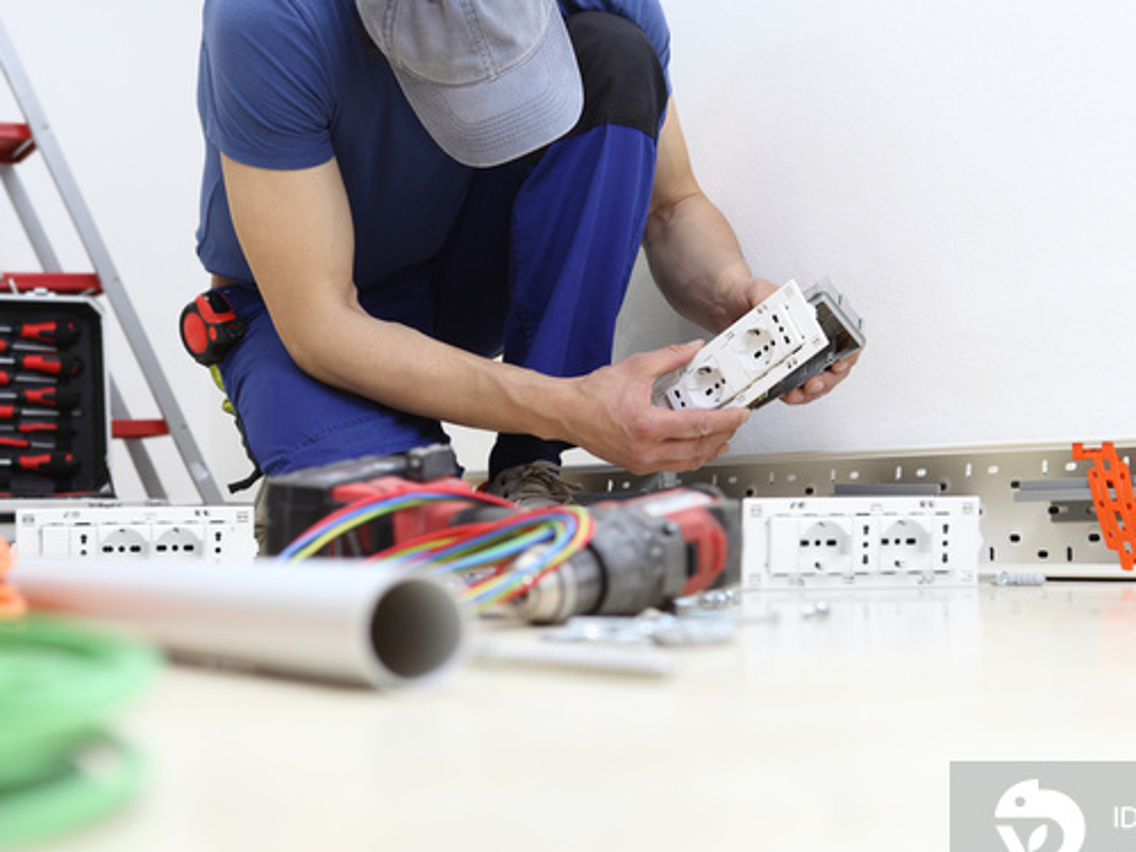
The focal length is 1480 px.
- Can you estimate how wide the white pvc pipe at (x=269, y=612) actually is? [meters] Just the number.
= 0.05
